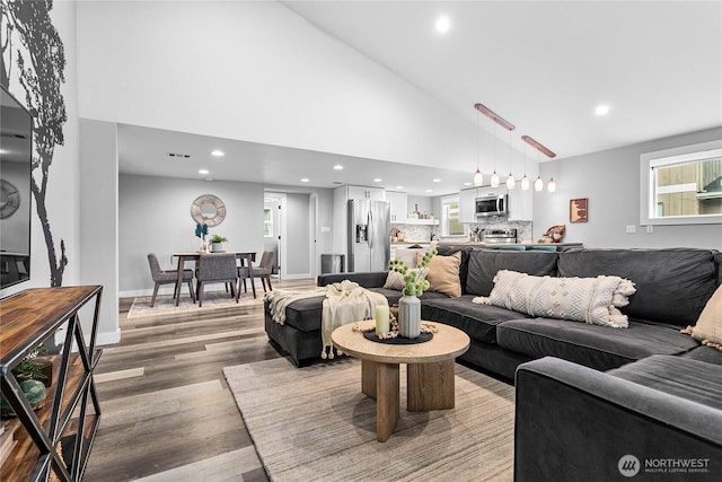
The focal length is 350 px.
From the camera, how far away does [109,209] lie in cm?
346

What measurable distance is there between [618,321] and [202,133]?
4087 mm

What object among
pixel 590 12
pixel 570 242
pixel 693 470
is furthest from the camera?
pixel 570 242

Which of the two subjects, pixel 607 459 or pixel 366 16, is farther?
pixel 366 16

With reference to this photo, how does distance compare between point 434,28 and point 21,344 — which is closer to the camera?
point 21,344

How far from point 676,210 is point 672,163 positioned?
0.65 metres

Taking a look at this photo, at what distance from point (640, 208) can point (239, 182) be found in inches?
267

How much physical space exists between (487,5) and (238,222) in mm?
5492

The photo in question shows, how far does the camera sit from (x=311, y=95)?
449cm

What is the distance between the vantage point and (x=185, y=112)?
12.3ft

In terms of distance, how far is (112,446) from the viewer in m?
1.72

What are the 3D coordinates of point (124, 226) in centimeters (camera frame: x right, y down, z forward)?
(-412, -26, 612)

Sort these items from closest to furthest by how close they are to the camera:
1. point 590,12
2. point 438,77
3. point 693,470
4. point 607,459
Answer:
1. point 693,470
2. point 607,459
3. point 590,12
4. point 438,77

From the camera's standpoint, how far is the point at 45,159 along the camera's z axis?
2219mm

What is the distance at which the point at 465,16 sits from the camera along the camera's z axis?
12.5ft

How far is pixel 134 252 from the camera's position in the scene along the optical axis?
621 cm

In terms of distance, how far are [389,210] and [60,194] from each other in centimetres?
598

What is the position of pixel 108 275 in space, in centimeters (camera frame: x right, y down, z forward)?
(-248, 34, 345)

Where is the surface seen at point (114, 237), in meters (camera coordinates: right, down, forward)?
(-2.44, -0.03, 3.47)

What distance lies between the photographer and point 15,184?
59.7 inches

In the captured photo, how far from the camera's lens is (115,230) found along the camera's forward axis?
349 centimetres

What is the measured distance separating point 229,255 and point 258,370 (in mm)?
2973

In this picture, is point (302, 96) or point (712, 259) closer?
point (712, 259)
